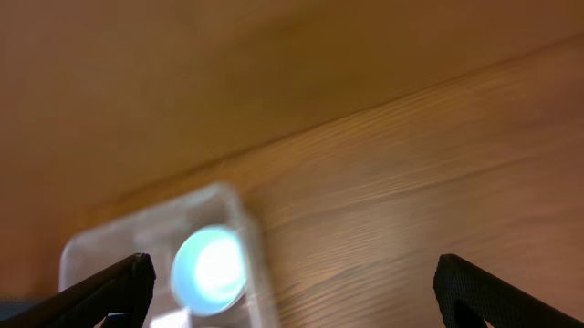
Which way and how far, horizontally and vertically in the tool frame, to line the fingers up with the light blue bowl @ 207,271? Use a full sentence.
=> The in-plane displacement from the gripper axis to the light blue bowl @ 207,271 amounts to 13.5 cm to the left and 28.9 cm down.
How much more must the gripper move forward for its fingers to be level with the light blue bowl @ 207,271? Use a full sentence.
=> The light blue bowl @ 207,271 lies ahead of the gripper tips, along the gripper axis, by 28.9 cm.
